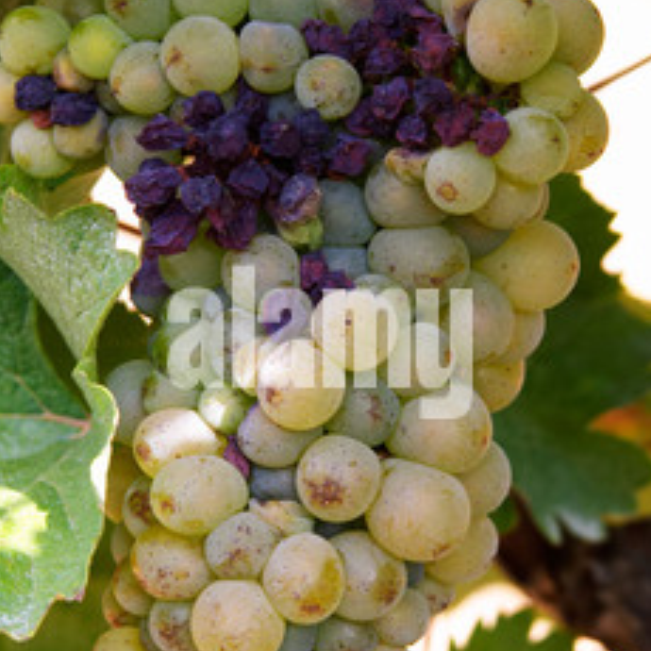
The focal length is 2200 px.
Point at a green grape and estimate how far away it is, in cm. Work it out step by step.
Position in the image: (533, 267)
Edges: (491, 278), (575, 253)
Size in the image = sqrt((575 - 491)**2 + (278 - 253)**2) = 88 px
Real size ~ 1.6 cm
Distance = focal length * real size / size in the image = 2200 * 1.6 / 88 = 40.0 cm
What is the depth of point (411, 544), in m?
0.382
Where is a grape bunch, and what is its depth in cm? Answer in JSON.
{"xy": [301, 335], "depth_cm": 38.5}
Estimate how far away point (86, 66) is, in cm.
41.0
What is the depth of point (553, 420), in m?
0.554
